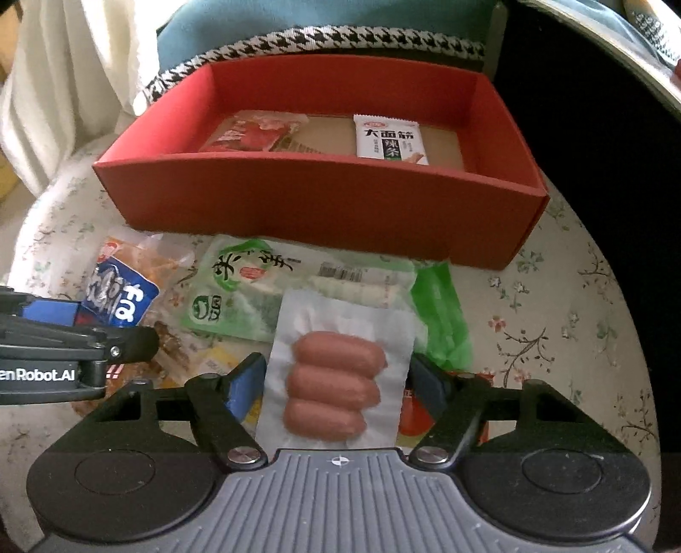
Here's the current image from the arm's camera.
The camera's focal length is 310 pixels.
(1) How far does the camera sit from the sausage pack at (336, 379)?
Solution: Close to 132 millimetres.
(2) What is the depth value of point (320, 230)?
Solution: It's 188 millimetres away.
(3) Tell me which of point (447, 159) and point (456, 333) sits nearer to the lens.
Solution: The nearer one is point (456, 333).
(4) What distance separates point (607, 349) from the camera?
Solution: Roughly 158 millimetres.
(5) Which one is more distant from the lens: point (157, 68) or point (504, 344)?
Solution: Point (157, 68), by depth.
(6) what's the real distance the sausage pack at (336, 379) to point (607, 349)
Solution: approx 188 millimetres
